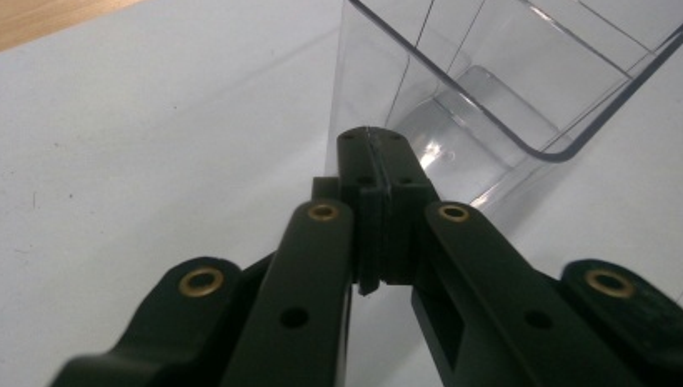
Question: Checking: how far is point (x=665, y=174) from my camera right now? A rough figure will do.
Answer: 20 cm.

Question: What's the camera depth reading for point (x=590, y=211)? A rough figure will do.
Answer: 18 cm.

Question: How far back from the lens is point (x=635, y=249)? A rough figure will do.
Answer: 18 cm.

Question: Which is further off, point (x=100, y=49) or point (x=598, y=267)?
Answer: Point (x=100, y=49).

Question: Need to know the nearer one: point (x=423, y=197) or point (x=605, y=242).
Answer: Point (x=423, y=197).

